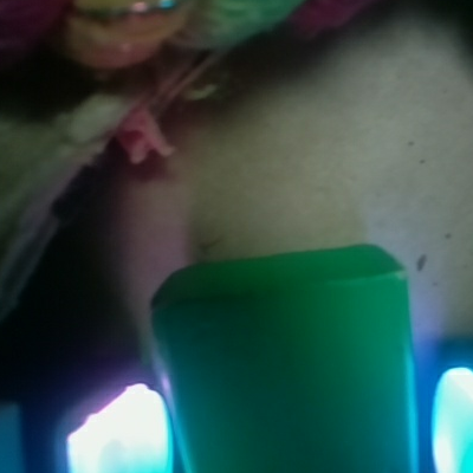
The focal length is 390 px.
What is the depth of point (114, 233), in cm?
7.3
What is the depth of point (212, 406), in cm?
6.2
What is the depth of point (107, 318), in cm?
7.5
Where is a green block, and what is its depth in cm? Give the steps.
Location: (285, 350)
Endpoints: (170, 398), (413, 378)
Size in pixels = sqrt((413 - 170)^2 + (398 - 378)^2) = 244 px
Physical size: about 4.0 cm
Depth = focal length * physical size / size in pixels = 390 * 4.0 / 244 = 6.4 cm
